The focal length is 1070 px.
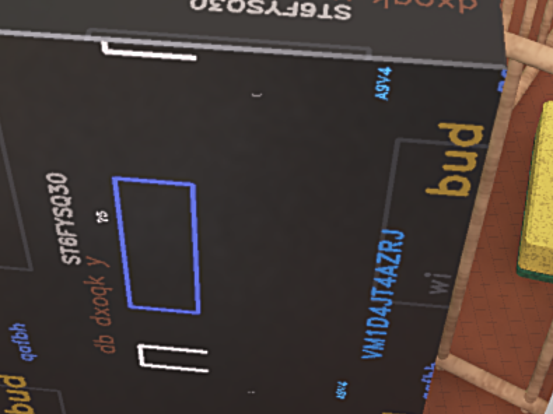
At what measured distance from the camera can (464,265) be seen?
0.489m

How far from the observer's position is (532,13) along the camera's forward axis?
61.8 centimetres

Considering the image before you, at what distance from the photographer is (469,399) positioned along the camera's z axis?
54.1cm

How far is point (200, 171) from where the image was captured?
28.9cm

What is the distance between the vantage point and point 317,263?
31.4 cm

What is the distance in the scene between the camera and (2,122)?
11.10 inches

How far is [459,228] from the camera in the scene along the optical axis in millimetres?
298

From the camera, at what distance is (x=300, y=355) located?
35.0 cm

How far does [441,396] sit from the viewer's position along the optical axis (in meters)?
0.542
